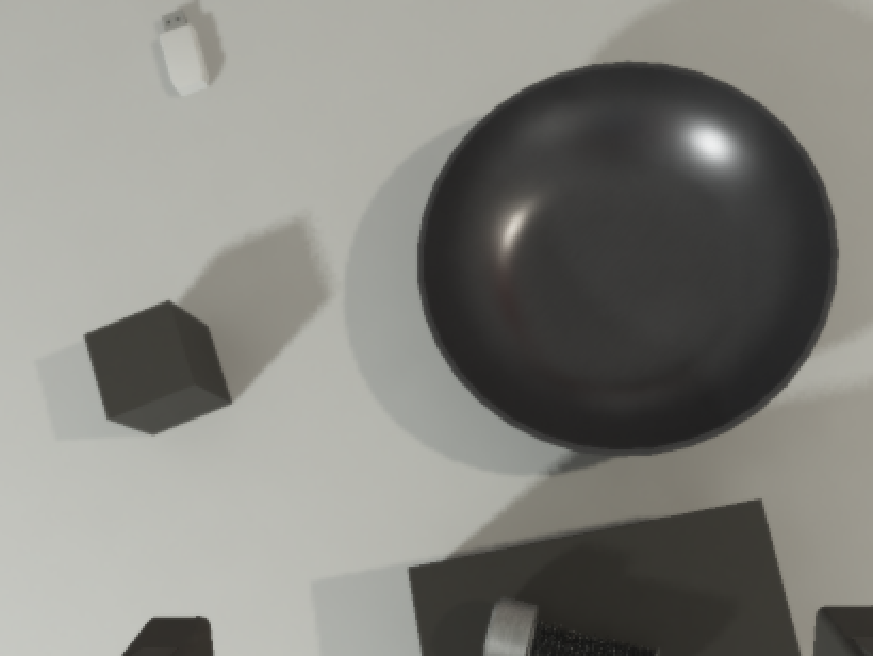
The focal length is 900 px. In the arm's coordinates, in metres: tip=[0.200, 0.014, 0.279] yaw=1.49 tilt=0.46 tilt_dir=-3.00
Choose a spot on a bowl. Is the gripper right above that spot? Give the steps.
Bowl: at (627, 258)
Going straight down, the gripper lands at: (565, 608)
Gap right in the picture ≈ 0.033 m
Gap up in the picture ≈ 0.161 m
Picture right, in the arm's axes = (cos(yaw), sin(yaw)) = (cos(1.49), sin(1.49)) = (0.081, 0.997)
Picture up, in the arm's axes = (-sin(yaw), cos(yaw)) = (-0.997, 0.081)
Move = gap right * picture right + gap up * picture up = 0.033 * (0.081, 0.997) + 0.161 * (-0.997, 0.081) = (-0.158, 0.046) m
New position = tip + move = (0.200, 0.014) + (-0.158, 0.046) = (0.042, 0.060) m
Distance to move = sqrt((-0.158)^2 + 0.046^2) = 0.165 m
Lined up (within 0.02 m)? 0.165 >= 0.02, so no
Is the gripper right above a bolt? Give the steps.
Bolt: at (526, 637)
Going straight down, the gripper lands at: (565, 608)
Gap right in the picture ≈ -0.013 m
Gap up in the picture ≈ -0.010 m
Picture right, in the arm's axes = (cos(yaw), sin(yaw)) = (cos(1.49), sin(1.49)) = (0.081, 0.997)
Picture up, in the arm's axes = (-sin(yaw), cos(yaw)) = (-0.997, 0.081)
Move = gap right * picture right + gap up * picture up = -0.013 * (0.081, 0.997) + (-0.010) * (-0.997, 0.081) = (0.009, -0.014) m
New position = tip + move = (0.200, 0.014) + (0.009, -0.014) = (0.209, 0.000) m
Distance to move = sqrt(0.009^2 + (-0.014)^2) = 0.017 m
Lined up (within 0.02 m)? 0.017 < 0.02, so yes
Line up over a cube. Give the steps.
Cube: at (156, 369)
Going straight down, the gripper lands at: (565, 608)
Gap right in the picture ≈ -0.180 m
Gap up in the picture ≈ 0.107 m
Picture right, in the arm's axes = (cos(yaw), sin(yaw)) = (cos(1.49), sin(1.49)) = (0.081, 0.997)
Picture up, in the arm's axes = (-sin(yaw), cos(yaw)) = (-0.997, 0.081)
Move = gap right * picture right + gap up * picture up = -0.180 * (0.081, 0.997) + 0.107 * (-0.997, 0.081) = (-0.121, -0.171) m
New position = tip + move = (0.200, 0.014) + (-0.121, -0.171) = (0.079, -0.157) m
Distance to move = sqrt((-0.121)^2 + (-0.171)^2) = 0.209 m
Lined up to begin with (within 0.02 m)? 0.209 >= 0.02, so no
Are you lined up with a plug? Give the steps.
Plug: at (184, 54)
Going straight down, the gripper lands at: (565, 608)
Gap right in the picture ≈ -0.194 m
Gap up in the picture ≈ 0.287 m
Picture right, in the arm's axes = (cos(yaw), sin(yaw)) = (cos(1.49), sin(1.49)) = (0.081, 0.997)
Picture up, in the arm's axes = (-sin(yaw), cos(yaw)) = (-0.997, 0.081)
Move = gap right * picture right + gap up * picture up = -0.194 * (0.081, 0.997) + 0.287 * (-0.997, 0.081) = (-0.302, -0.170) m
New position = tip + move = (0.200, 0.014) + (-0.302, -0.170) = (-0.102, -0.156) m
Distance to move = sqrt((-0.302)^2 + (-0.170)^2) = 0.347 m
Lined up (within 0.02 m)? 0.347 >= 0.02, so no
